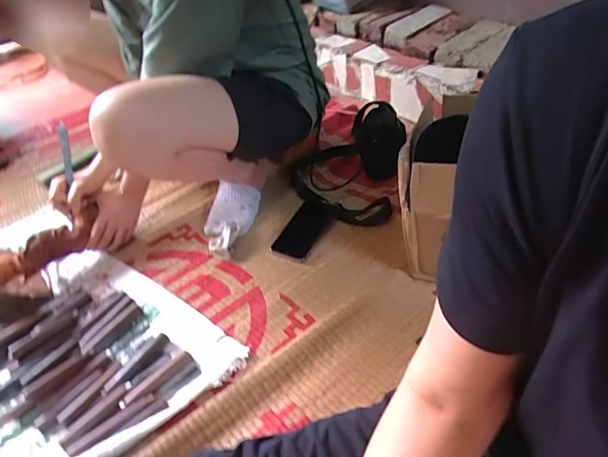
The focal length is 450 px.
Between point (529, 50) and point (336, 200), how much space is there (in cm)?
70.9

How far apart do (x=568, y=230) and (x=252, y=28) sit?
66.6 cm

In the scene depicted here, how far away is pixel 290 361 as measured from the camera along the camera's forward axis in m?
0.651

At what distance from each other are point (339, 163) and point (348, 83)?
13.61 inches

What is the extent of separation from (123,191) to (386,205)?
19.69 inches

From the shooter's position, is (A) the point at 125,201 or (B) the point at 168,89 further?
(A) the point at 125,201

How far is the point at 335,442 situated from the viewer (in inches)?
17.82

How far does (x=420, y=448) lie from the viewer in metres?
0.342

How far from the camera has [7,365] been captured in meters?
0.676

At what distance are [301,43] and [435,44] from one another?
0.440 m

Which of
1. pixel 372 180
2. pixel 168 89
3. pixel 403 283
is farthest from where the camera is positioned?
pixel 372 180

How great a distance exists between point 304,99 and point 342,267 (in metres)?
0.334

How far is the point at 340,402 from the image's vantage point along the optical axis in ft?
1.991

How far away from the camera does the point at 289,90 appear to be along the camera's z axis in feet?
2.761

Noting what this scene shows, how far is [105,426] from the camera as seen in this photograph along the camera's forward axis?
1.963 feet

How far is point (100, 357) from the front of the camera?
679 mm

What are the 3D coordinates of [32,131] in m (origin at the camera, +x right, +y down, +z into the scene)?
(-0.760, -0.270, 1.258)

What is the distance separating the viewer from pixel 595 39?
0.616 ft

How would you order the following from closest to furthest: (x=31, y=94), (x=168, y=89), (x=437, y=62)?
(x=168, y=89) < (x=437, y=62) < (x=31, y=94)

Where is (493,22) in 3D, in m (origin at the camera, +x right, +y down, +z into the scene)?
(0.464, -0.503, 1.101)

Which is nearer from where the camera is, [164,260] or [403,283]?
[403,283]

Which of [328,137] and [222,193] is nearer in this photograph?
[222,193]

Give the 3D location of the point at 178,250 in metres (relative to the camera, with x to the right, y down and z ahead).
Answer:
(-0.243, 0.042, 0.870)
